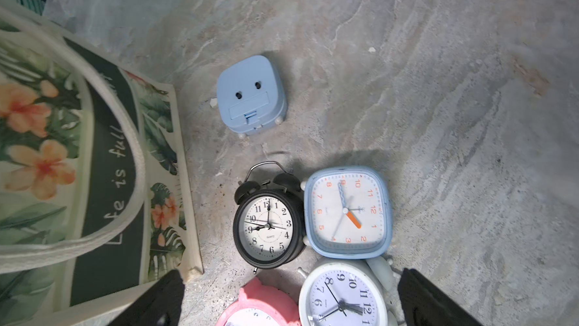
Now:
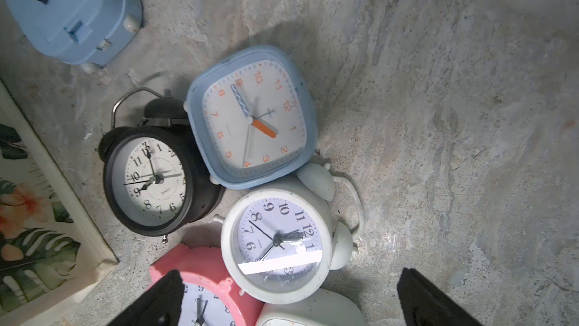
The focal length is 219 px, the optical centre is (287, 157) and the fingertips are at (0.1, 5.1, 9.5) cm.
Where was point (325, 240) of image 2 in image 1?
[382, 321]
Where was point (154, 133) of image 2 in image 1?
[280, 196]
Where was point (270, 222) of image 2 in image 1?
[338, 289]
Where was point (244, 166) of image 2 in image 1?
[331, 240]
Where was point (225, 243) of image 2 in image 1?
[303, 293]
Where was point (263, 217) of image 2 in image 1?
[334, 284]
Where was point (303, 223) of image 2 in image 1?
[364, 301]
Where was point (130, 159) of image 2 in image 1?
[254, 205]
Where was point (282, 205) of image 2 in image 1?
[351, 280]
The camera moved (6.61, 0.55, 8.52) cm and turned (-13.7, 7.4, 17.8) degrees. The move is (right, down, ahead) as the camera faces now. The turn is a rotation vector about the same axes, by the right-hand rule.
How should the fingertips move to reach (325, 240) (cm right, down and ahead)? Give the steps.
Match in image 1: (382, 321)
Lens distortion: small
With the camera's turn undone = (382, 321) rotated by (13.7, -7.4, -17.8) degrees = (372, 220)
Parallax in x = 372 - 325 = 47 px
Pixels from centre = 372 - 287 = 85 px
Depth = (focal length * move right - pixels from centre * move ahead) / parallax = (219 * 6.61 - 85 * 8.52) / 47 = (1447.59 - 724.2) / 47 = 723.39 / 47 = 15.4 cm
Right of the camera: about 2.7 cm
Down from the camera: about 5.5 cm
Offset = (right, down, depth) - fingertips = (2.7, 5.5, 15.4) - (0.1, 5.1, 9.5) = (2.6, 0.4, 5.9) cm
Between the fingers? no
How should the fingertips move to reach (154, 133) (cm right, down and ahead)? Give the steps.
Match in image 1: (280, 196)
Lens distortion: small
With the camera's turn undone = (280, 196) rotated by (13.7, -7.4, -17.8) degrees = (256, 149)
Parallax in x = 256 - 154 = 102 px
Pixels from centre = 256 - 287 = -31 px
Depth = (focal length * move right - pixels from centre * move ahead) / parallax = (219 * 6.61 - (-31) * 8.52) / 102 = (1447.59 - (-264.12)) / 102 = 1711.71 / 102 = 16.8 cm
Right of the camera: about -10.3 cm
Down from the camera: about -1.7 cm
Offset = (right, down, depth) - fingertips = (-10.3, -1.7, 16.8) - (0.1, 5.1, 9.5) = (-10.4, -6.8, 7.3) cm
Between the fingers? no
